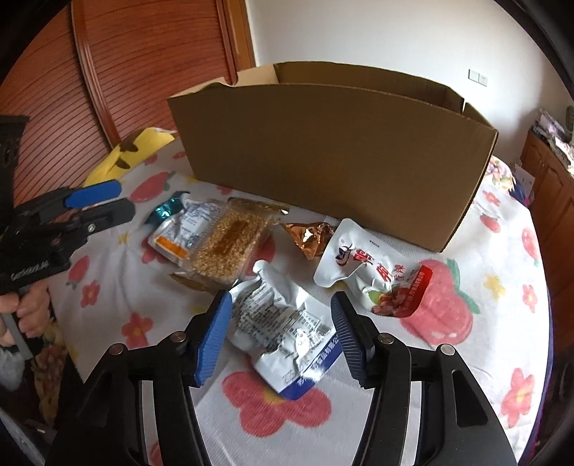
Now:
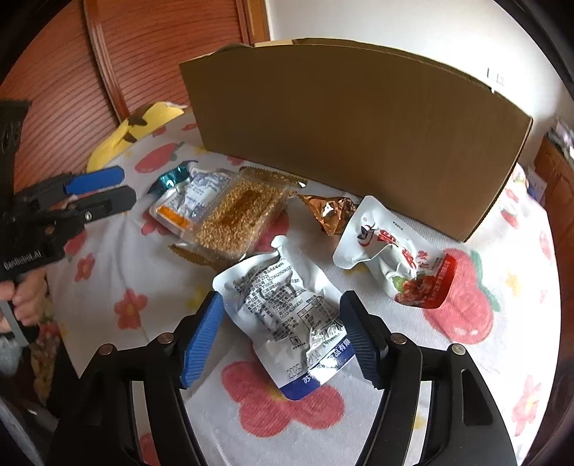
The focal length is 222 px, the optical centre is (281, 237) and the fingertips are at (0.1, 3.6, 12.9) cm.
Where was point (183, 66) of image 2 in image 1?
[170, 101]
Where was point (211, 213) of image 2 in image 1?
[205, 243]
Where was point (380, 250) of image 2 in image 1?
[356, 268]
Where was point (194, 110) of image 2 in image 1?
[183, 142]
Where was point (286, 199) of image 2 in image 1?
[271, 226]
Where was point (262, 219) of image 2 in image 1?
[250, 247]
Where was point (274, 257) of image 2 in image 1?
[256, 282]
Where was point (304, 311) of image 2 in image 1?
[288, 326]
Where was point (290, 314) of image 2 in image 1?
[277, 331]
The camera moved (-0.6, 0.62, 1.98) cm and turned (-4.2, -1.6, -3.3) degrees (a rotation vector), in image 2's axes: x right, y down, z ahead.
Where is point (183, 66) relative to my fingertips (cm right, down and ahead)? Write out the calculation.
In image 1: (170, 101)
Lens distortion: too large to triangulate
Estimated depth ≈ 15.8 cm
Right of the camera ≈ -9.9 cm
Down from the camera ≈ -17.4 cm
Offset = (right, down, depth) − fingertips = (-9.9, -17.4, 15.8) − (0.1, 3.6, 12.9) = (-10.0, -21.0, 2.9) cm
Between the fingers? no
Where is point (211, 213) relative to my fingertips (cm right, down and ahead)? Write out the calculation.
In image 1: (205, 243)
Lens distortion: small
With the camera's turn undone = (205, 243) rotated by (4.2, 1.6, 3.3) degrees = (212, 223)
Parallax in y = 223 − 213 = 10 px
Pixels from centre = 223 − 237 = -14 px
Depth = (focal length × move down − pixels from centre × move ahead) / parallax = (222 × 0.62 − (-14) × 1.98) / 10 = (137.64 − (-27.72)) / 10 = 165.36 / 10 = 16.5 cm
Right of the camera ≈ -5.4 cm
Down from the camera ≈ -1.9 cm
Offset = (right, down, depth) − fingertips = (-5.4, -1.9, 16.5) − (0.1, 3.6, 12.9) = (-5.5, -5.5, 3.6) cm
Between the fingers? no
